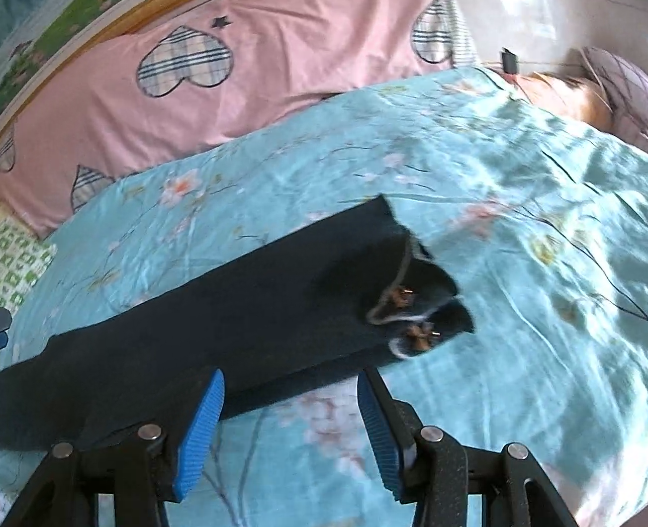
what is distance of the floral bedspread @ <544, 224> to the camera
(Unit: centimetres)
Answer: ~17.9cm.
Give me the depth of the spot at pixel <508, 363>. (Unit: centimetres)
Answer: ~13.1cm.
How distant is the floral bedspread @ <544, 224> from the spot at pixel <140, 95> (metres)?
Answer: ~0.728m.
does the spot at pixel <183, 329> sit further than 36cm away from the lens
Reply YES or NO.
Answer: NO.
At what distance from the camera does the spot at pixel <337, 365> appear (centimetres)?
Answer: ~15.5cm.
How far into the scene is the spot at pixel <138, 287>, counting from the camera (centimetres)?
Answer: ~35.2cm.
